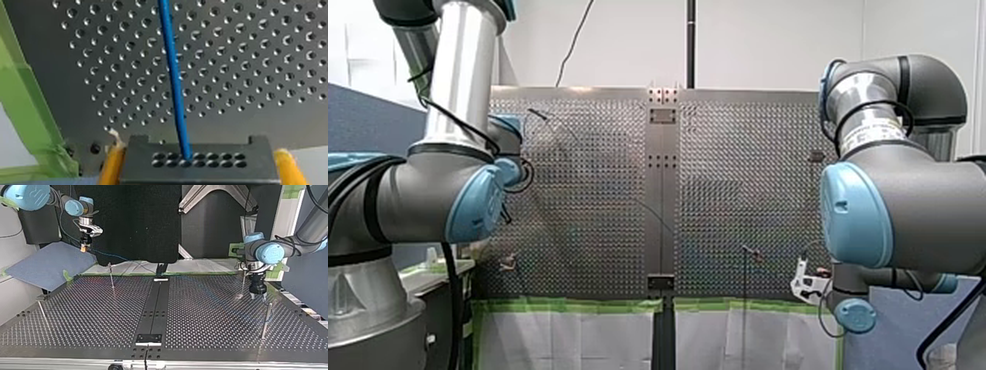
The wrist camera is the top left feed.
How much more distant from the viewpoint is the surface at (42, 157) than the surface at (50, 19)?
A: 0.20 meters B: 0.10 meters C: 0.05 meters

B

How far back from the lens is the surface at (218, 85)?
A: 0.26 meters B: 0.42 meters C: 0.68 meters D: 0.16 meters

B

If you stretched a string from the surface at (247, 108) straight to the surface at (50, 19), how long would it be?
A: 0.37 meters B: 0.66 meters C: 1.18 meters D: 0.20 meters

D

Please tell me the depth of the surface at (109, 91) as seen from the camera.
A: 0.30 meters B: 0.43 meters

B

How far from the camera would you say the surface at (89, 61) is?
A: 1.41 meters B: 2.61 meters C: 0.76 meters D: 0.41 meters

D

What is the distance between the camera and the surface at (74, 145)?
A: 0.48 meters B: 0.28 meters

A

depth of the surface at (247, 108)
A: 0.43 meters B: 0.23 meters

A

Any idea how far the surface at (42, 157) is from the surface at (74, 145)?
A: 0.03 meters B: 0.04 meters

B

